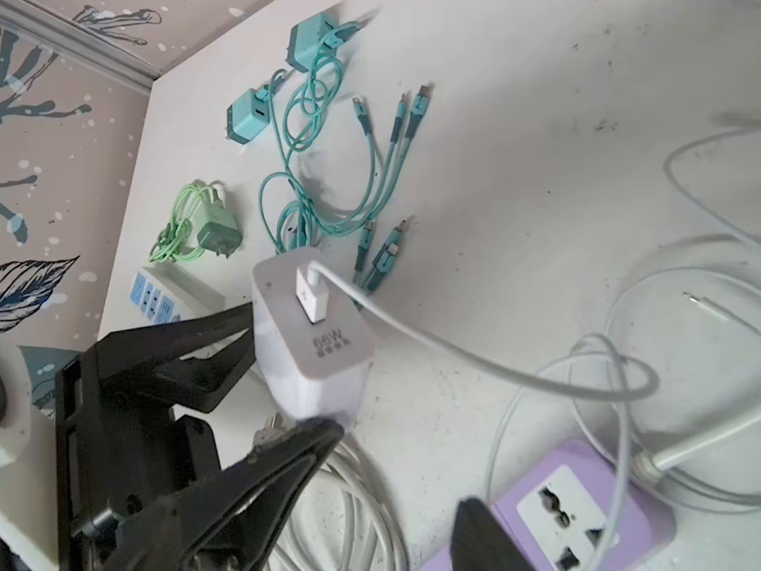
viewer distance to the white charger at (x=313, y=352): 162 millimetres
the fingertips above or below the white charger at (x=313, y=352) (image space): below
